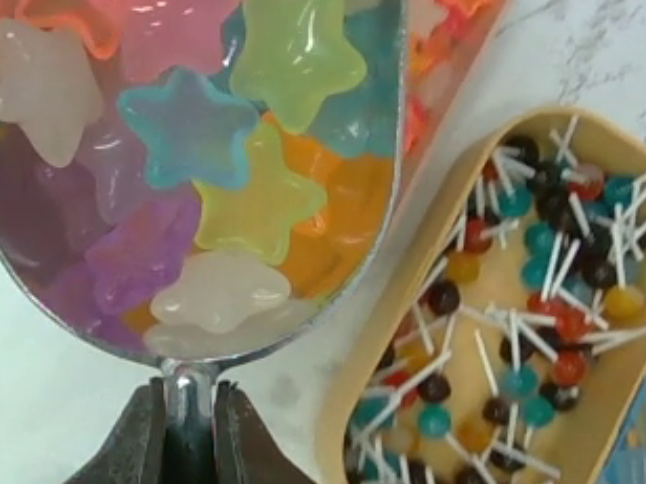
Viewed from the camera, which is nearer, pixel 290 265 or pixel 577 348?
pixel 290 265

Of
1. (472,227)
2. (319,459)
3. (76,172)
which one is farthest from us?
(472,227)

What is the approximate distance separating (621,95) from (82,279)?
351mm

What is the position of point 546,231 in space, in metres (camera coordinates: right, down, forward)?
(0.093, -0.004, 0.365)

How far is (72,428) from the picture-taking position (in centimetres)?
31.8

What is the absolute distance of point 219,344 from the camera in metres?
0.114

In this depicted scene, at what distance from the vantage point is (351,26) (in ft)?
0.361

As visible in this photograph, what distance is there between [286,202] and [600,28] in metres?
0.337

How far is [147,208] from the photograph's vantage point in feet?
0.359

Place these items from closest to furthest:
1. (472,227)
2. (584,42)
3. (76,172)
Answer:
(76,172) < (472,227) < (584,42)

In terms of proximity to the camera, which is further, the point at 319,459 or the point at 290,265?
the point at 319,459

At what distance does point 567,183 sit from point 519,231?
28 mm

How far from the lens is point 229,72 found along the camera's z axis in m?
0.110

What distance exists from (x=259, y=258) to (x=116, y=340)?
2.3cm

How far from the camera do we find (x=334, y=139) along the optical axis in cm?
11.4

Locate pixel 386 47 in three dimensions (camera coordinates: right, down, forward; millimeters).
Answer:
(8, -25, 112)

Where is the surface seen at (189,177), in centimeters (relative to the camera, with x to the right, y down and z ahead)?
(-1.8, -0.9, 11.0)

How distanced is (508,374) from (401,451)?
5.8 centimetres

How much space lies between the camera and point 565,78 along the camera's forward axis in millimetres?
401

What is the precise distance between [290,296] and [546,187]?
270mm

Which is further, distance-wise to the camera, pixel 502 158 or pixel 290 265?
pixel 502 158

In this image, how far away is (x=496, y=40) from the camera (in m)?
0.394

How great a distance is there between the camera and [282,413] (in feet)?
1.124
